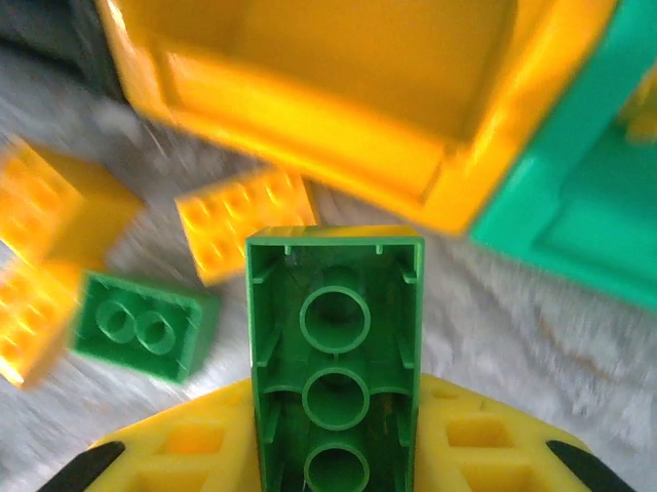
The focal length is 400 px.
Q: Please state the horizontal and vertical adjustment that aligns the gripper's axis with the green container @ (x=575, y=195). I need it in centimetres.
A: right: 6.3 centimetres and up: 4.0 centimetres
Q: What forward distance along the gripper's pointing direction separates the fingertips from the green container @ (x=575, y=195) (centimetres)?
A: 2.9 centimetres
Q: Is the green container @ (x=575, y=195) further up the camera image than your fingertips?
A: yes
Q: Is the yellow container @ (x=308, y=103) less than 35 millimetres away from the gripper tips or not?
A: no
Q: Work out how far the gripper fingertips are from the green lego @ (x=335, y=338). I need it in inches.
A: 1.0 inches
